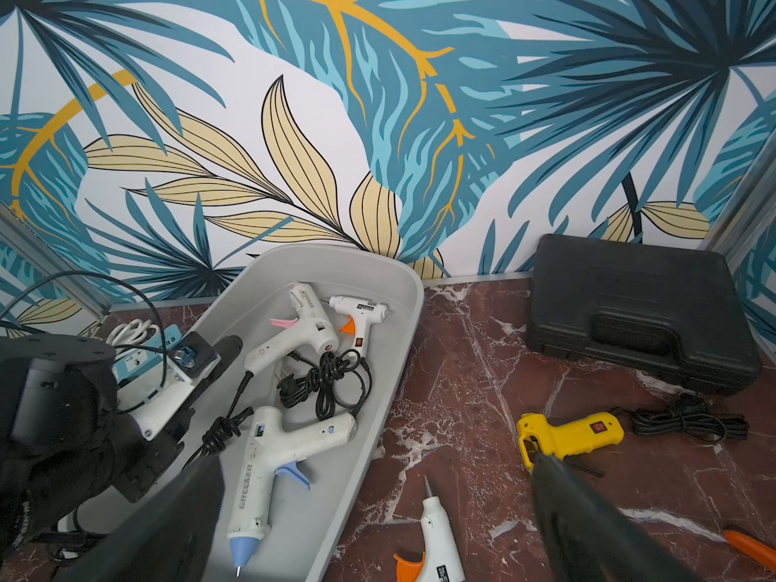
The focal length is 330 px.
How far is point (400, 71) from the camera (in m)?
0.406
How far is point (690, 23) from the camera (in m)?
0.356
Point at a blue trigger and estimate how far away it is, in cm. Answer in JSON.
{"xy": [294, 473], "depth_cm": 40.3}
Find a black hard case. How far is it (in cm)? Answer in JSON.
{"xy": [637, 313], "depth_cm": 41.8}
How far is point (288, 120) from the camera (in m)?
0.455
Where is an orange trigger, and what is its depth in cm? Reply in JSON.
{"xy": [348, 329], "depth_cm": 54.5}
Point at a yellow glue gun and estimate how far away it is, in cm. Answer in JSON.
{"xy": [566, 438], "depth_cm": 38.0}
